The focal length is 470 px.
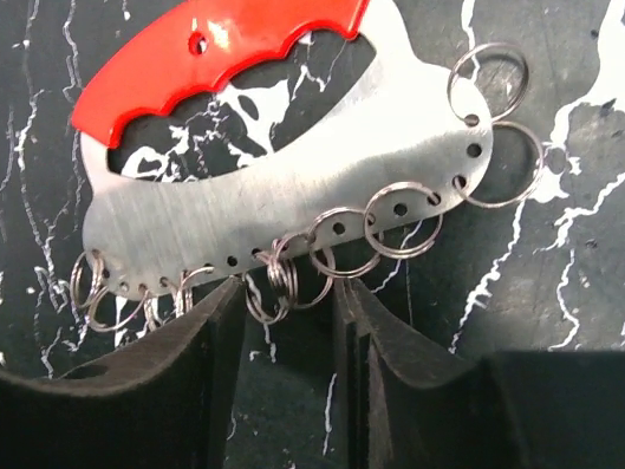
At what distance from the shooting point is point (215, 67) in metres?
0.148

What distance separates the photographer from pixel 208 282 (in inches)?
6.67

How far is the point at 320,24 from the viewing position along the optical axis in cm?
13.6

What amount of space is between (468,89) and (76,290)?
166mm

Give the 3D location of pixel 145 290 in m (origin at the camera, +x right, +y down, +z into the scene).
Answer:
(-0.064, 0.021, 0.179)

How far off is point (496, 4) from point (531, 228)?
62mm

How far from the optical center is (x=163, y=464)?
63 mm

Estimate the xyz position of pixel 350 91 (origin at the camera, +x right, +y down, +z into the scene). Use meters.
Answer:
(0.011, -0.043, 0.140)

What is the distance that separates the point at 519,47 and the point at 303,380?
0.410 feet

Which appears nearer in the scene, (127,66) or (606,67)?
(606,67)

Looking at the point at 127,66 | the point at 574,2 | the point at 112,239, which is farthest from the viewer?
the point at 112,239

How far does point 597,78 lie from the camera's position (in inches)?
4.72

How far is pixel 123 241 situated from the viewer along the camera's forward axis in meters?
0.176

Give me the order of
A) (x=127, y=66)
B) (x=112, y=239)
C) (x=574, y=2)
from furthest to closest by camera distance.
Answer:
(x=112, y=239)
(x=127, y=66)
(x=574, y=2)

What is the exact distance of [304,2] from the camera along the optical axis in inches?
5.31

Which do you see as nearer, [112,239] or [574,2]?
[574,2]

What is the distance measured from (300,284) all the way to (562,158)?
3.46 inches

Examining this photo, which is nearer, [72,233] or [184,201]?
[184,201]

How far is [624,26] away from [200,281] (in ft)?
0.487

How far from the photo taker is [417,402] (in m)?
0.046

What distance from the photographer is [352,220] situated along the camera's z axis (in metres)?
0.148

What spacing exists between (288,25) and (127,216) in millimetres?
90

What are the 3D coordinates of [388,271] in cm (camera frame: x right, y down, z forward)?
(2.4, 1.2, 14.8)
